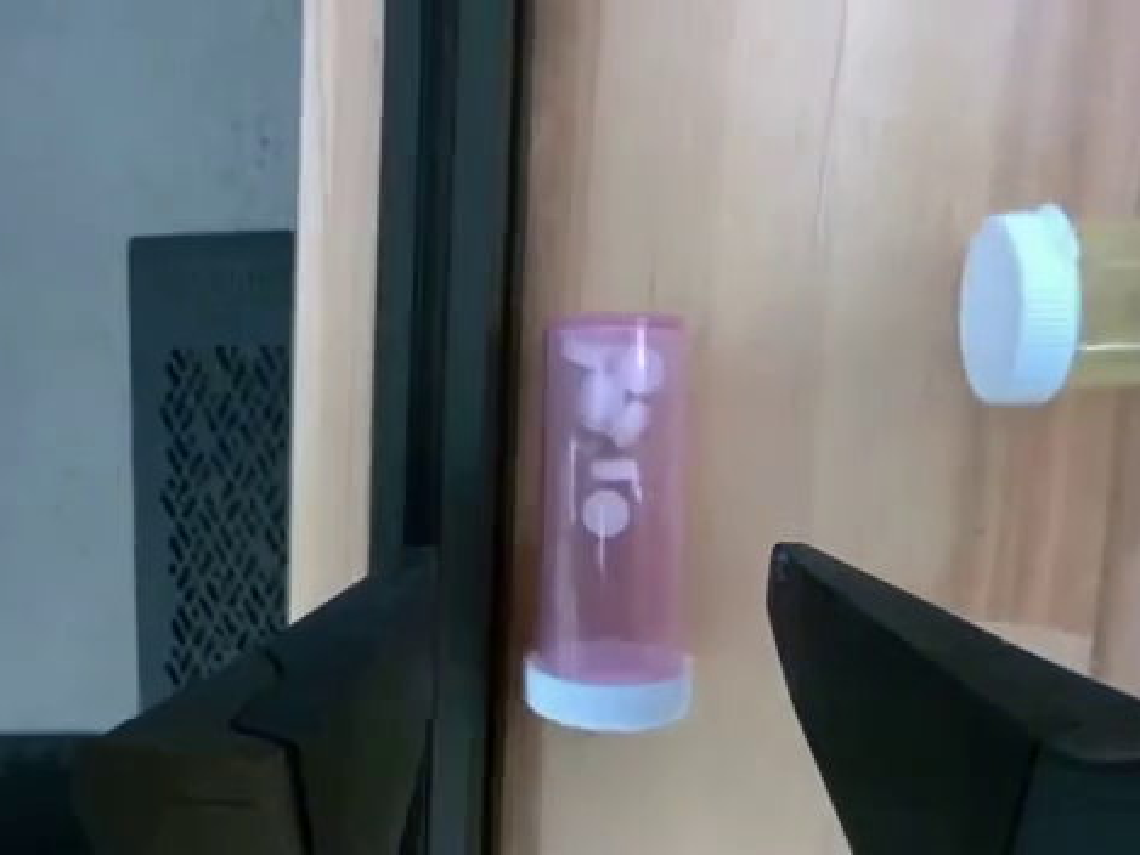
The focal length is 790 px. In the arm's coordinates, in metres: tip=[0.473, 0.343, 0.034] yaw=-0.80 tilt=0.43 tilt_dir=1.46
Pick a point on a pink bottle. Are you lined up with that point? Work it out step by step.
Pink bottle: at (606, 671)
Where the gripper would land: (637, 549)
Offset right in the image: about -0.004 m
Offset up in the image: about -0.020 m
Image right, in the arm's axes = (cos(yaw), sin(yaw)) = (cos(-0.80), sin(-0.80)) = (0.697, -0.717)
Image up, in the arm's axes = (-sin(yaw), cos(yaw)) = (0.717, 0.697)
Move = offset right * image right + offset up * image up = -0.004 * (0.697, -0.717) + (-0.020) * (0.717, 0.697) = (-0.017, -0.011) m
Goal = tip + move = (0.473, 0.343) + (-0.017, -0.011) = (0.456, 0.332) m
Length of the move = sqrt((-0.017)^2 + (-0.011)^2) = 0.02025 m
Lined up (within 0.02 m)? 0.02025 >= 0.02, so no
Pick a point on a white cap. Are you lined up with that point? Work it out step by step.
White cap: at (1022, 295)
Where the gripper would land: (637, 549)
Offset right in the image: about 0.054 m
Offset up in the image: about 0.038 m
Image right, in the arm's axes = (cos(yaw), sin(yaw)) = (cos(-0.80), sin(-0.80)) = (0.697, -0.717)
Image up, in the arm's axes = (-sin(yaw), cos(yaw)) = (0.717, 0.697)
Move = offset right * image right + offset up * image up = 0.054 * (0.697, -0.717) + 0.038 * (0.717, 0.697) = (0.065, -0.012) m
Goal = tip + move = (0.473, 0.343) + (0.065, -0.012) = (0.538, 0.331) m
Length of the move = sqrt(0.065^2 + (-0.012)^2) = 0.066 m
Lined up (within 0.02 m)? 0.066 >= 0.02, so no
